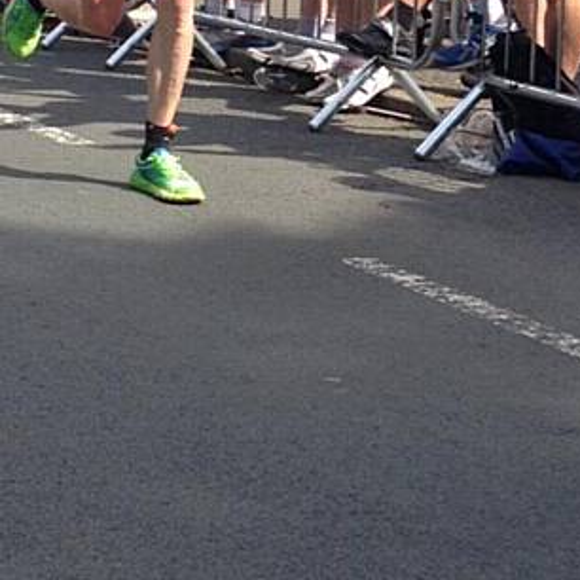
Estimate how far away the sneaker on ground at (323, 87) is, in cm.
1095.3
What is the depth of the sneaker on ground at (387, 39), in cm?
1030.5
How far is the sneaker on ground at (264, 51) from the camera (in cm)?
1167.2
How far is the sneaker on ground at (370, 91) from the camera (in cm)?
1047.7
